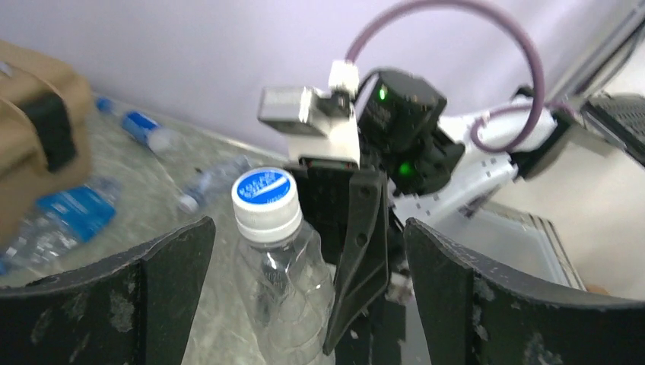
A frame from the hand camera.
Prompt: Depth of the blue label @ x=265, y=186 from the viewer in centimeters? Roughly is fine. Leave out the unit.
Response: 15

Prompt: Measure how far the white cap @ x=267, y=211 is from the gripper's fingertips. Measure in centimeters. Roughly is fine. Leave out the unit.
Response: 2

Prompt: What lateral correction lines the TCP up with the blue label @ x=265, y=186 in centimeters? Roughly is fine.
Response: 2 left

